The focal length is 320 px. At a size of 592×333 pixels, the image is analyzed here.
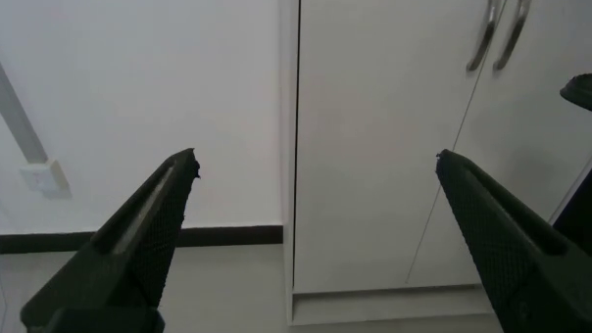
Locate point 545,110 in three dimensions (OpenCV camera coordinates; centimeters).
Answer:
(33.0, -7.5, 41.8)

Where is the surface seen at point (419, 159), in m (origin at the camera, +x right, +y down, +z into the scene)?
(0.171, -0.010, 0.444)

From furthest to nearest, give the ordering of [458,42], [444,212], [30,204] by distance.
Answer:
[30,204] → [444,212] → [458,42]

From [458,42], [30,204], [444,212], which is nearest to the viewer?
[458,42]

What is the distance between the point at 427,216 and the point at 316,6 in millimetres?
368

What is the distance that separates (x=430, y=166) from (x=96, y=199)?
0.676 metres

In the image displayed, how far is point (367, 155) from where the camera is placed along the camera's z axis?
1.408 feet

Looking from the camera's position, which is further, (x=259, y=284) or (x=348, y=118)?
(x=259, y=284)

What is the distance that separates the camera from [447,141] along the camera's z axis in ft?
1.416

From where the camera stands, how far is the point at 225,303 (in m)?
0.675

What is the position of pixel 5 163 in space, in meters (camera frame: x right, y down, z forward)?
(-0.582, -0.007, 0.615)

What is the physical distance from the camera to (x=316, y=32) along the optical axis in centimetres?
33.4

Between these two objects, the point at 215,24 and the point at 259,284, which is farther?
the point at 259,284

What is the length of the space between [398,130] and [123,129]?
0.511m

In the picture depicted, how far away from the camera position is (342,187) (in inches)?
17.94

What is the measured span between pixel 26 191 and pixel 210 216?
0.384 metres

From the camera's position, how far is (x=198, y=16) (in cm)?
53.1

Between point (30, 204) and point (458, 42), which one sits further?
point (30, 204)

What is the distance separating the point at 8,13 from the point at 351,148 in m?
0.582

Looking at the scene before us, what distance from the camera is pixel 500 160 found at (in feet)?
1.493

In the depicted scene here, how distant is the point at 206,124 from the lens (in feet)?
2.046

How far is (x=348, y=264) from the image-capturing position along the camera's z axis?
1.835 ft

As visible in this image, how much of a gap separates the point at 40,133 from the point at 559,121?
2.845ft
